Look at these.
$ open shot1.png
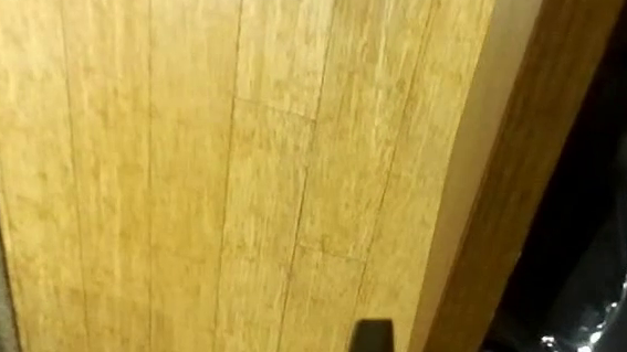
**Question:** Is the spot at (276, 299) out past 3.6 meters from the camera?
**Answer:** No.

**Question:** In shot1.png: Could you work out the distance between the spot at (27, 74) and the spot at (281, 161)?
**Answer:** About 0.45 meters.

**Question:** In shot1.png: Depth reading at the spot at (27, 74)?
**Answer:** About 1.53 meters.

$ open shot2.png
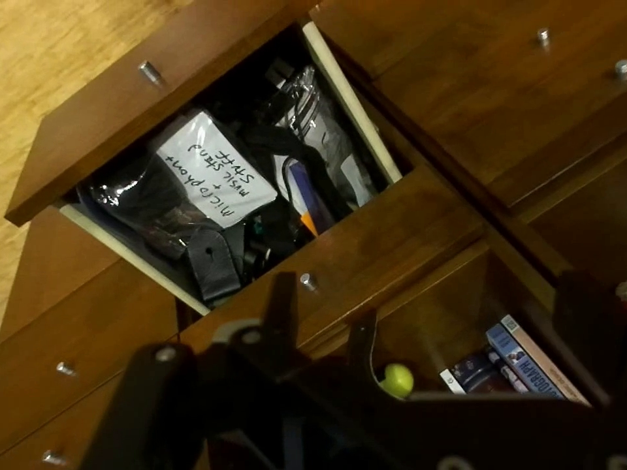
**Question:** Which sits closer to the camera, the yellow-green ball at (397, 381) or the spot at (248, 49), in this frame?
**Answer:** The spot at (248, 49).

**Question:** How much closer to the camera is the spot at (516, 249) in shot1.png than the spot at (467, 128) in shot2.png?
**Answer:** 0.33 meters.

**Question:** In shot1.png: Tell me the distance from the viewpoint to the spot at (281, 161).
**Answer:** About 1.52 meters.

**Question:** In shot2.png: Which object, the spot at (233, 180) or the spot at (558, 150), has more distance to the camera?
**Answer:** The spot at (233, 180).

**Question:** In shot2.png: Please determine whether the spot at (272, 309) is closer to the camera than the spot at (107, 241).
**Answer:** Yes.

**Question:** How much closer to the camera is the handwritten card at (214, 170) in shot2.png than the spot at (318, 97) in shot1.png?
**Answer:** 0.91 meters.

